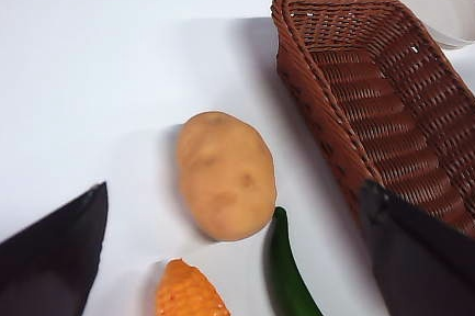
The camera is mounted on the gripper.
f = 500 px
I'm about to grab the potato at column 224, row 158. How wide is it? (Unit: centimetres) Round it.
6 cm
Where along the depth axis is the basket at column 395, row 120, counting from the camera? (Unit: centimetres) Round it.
49 cm
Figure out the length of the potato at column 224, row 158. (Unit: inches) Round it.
3 in
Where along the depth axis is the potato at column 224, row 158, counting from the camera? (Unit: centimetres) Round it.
32 cm
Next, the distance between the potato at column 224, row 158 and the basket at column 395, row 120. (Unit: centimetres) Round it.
24 cm
